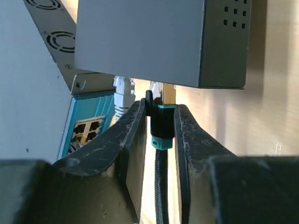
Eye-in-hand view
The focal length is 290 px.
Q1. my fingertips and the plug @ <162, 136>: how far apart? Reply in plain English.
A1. The distance separating the plug @ <162, 136> from the fingertips is 25 mm.

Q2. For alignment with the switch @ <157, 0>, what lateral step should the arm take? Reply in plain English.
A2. The arm's lateral step to align the jaws with the switch @ <157, 0> is 1 mm left.

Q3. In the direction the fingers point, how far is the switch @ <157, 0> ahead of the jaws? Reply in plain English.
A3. Looking down the gripper's axis, the fingertips are behind the switch @ <157, 0> by 26 mm.

